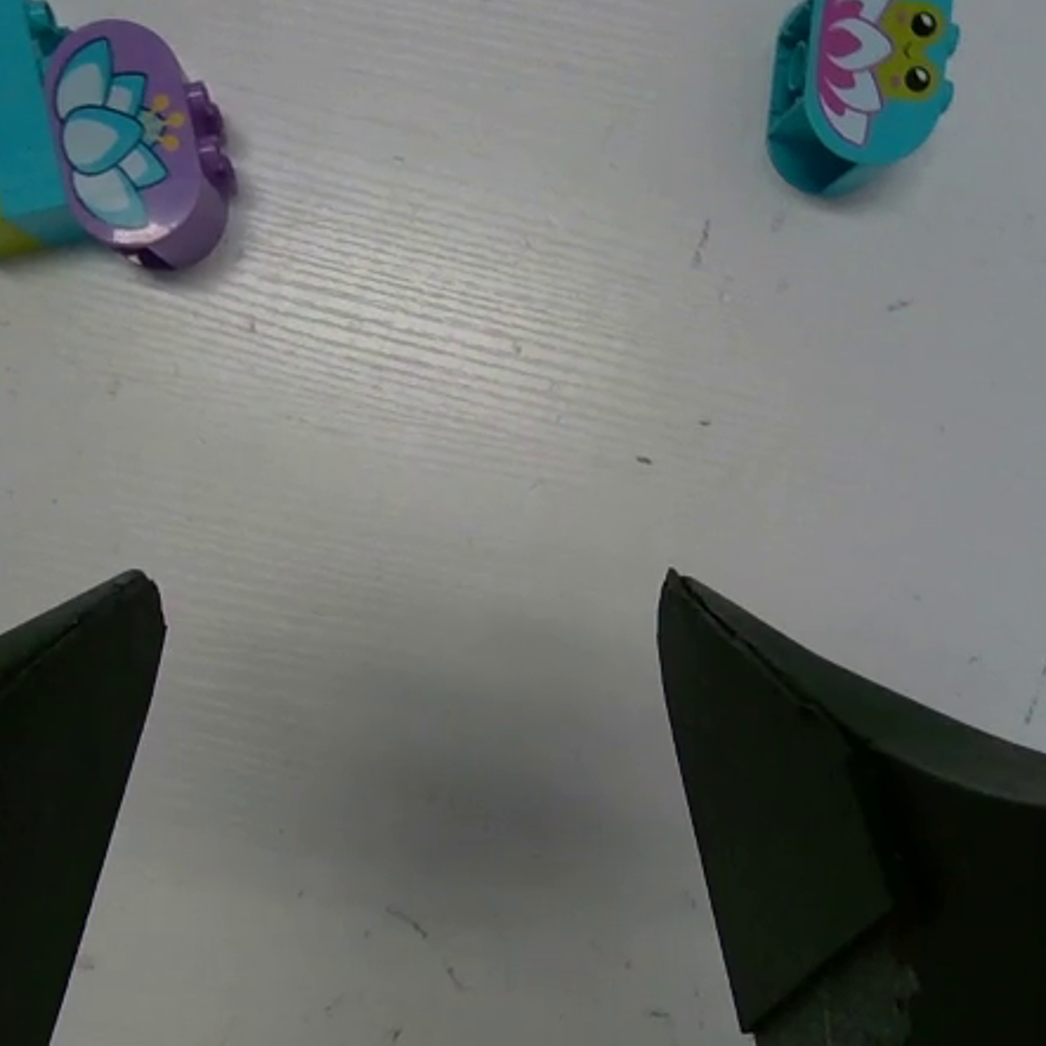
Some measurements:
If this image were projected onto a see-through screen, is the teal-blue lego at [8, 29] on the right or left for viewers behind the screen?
right
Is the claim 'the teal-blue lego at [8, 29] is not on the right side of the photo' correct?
yes
